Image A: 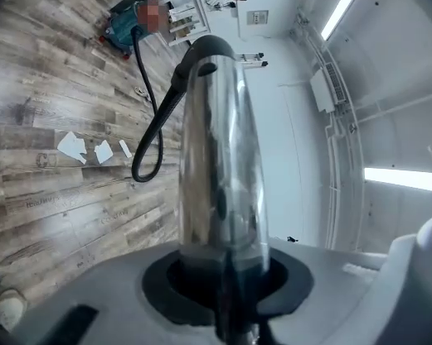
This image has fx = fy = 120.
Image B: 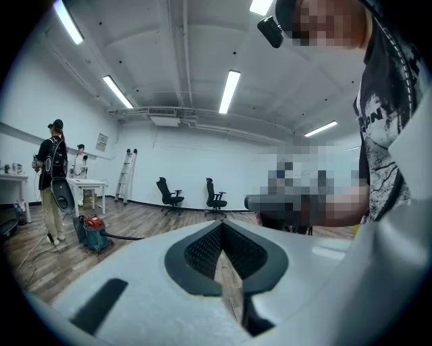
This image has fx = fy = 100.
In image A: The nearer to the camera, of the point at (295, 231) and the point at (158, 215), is the point at (158, 215).
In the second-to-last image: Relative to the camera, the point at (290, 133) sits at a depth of 2.55 m.
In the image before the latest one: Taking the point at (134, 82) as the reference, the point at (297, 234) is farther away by 1.78 m.
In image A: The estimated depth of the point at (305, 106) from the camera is 2.41 m.
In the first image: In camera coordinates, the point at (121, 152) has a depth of 0.76 m.
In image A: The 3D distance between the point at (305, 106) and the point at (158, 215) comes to 3.57 m.
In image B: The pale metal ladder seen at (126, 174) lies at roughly 2.74 m from the camera.
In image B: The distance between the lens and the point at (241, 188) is 3.53 m.
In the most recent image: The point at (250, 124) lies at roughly 3.52 m from the camera.
